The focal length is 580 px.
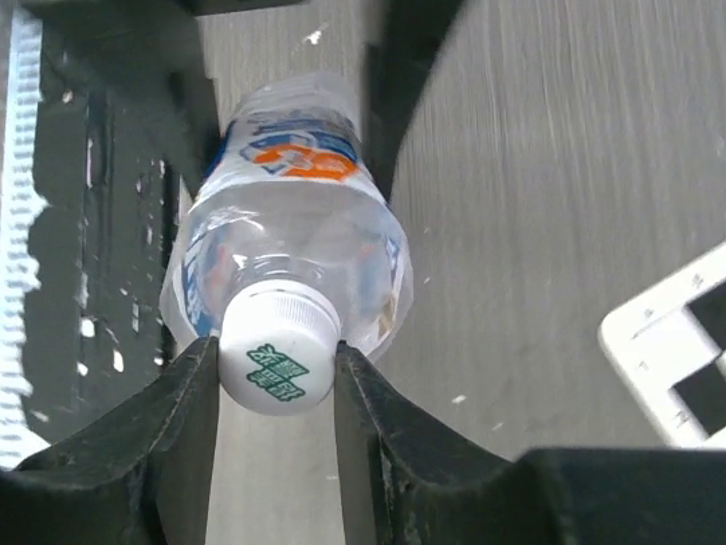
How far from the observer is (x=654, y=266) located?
0.401 metres

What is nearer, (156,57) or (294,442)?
(156,57)

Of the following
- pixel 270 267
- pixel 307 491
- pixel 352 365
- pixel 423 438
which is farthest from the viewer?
pixel 307 491

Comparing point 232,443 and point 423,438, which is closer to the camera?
point 423,438

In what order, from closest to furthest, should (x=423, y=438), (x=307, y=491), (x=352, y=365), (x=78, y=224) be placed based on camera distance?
(x=423, y=438) → (x=352, y=365) → (x=307, y=491) → (x=78, y=224)

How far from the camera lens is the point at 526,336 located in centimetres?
39.3

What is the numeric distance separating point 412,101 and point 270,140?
45 mm

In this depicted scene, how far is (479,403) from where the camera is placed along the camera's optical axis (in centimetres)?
38.6

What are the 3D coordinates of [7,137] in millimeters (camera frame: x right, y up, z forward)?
(-272, 104, 414)

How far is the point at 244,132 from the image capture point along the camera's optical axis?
0.624ft

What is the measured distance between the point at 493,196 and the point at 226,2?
0.878ft

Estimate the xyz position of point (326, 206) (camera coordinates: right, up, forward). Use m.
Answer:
(-0.010, 0.018, 0.157)

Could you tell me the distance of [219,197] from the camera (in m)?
0.157

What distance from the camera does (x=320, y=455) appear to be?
379mm

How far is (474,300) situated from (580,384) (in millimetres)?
84

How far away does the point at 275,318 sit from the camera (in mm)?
133

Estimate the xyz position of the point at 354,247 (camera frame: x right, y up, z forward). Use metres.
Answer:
(-0.003, 0.007, 0.157)

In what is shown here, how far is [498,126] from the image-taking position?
41.8cm

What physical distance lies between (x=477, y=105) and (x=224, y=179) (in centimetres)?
29.7

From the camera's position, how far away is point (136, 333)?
0.391m

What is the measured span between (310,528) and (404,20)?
326 millimetres

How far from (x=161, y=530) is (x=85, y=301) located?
1.175ft

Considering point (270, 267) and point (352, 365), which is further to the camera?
point (270, 267)
